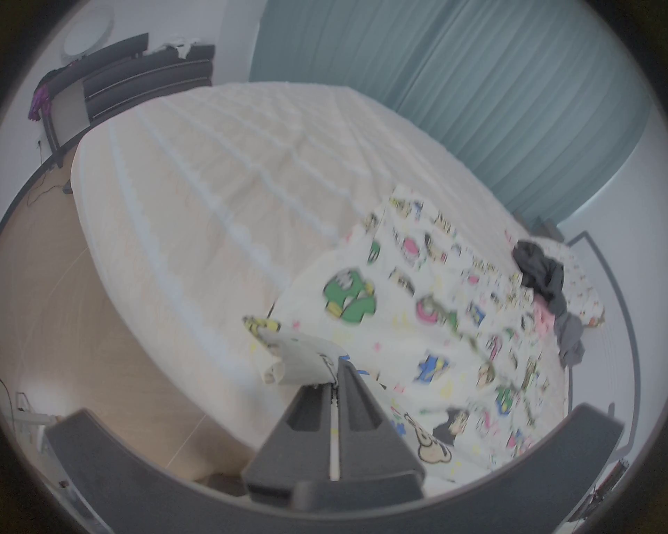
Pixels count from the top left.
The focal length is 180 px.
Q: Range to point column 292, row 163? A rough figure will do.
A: 24 cm.
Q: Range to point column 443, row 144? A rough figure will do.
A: 109 cm.
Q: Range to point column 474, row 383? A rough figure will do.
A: 16 cm.
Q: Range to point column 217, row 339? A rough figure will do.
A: 12 cm.
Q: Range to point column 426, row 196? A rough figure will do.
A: 36 cm.
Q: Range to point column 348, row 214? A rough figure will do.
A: 23 cm.
